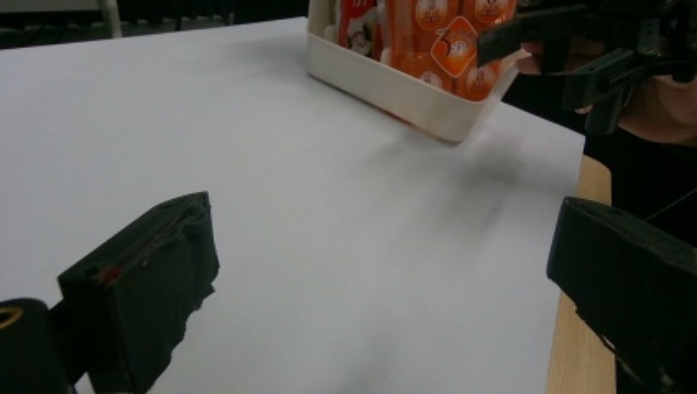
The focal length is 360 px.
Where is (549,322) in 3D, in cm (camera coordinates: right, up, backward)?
(12.7, -7.9, -22.3)

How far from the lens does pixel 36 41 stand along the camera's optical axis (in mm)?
1648

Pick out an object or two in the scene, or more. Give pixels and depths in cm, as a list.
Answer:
- tray (395, 86): 37.2 cm

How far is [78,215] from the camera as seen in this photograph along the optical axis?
203 millimetres

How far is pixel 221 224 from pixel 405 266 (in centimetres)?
12.0

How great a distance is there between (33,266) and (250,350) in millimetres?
115

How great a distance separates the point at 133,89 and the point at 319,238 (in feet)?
0.775

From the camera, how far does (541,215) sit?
0.317 m

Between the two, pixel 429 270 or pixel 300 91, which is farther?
pixel 300 91

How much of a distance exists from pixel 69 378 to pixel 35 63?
38.7cm

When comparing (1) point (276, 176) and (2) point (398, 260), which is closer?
(2) point (398, 260)

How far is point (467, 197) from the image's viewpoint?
0.311 metres

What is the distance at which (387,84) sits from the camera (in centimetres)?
37.8

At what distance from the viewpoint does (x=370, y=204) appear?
0.895 feet

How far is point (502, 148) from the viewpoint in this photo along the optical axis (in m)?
0.407

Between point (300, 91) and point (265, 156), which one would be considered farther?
point (300, 91)

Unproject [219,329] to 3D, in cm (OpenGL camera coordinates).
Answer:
(-6.2, -6.4, -17.1)

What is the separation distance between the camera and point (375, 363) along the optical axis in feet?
0.577
